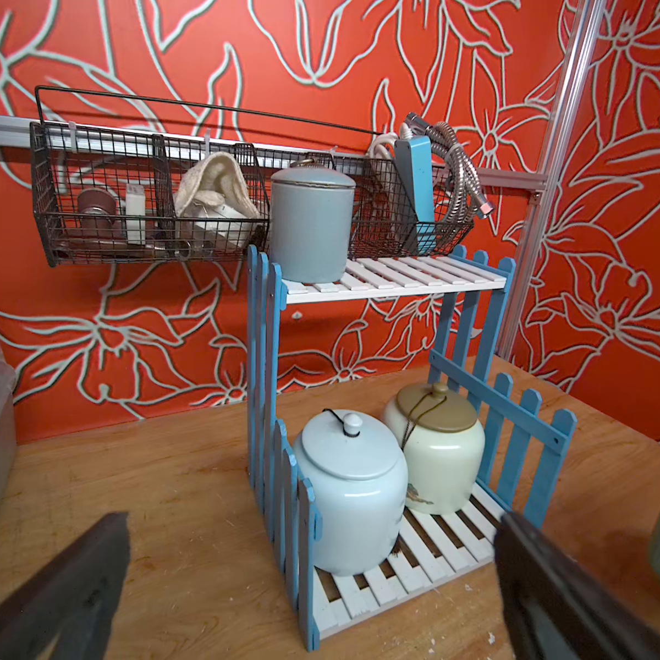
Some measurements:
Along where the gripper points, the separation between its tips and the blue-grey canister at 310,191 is 261 millimetres.
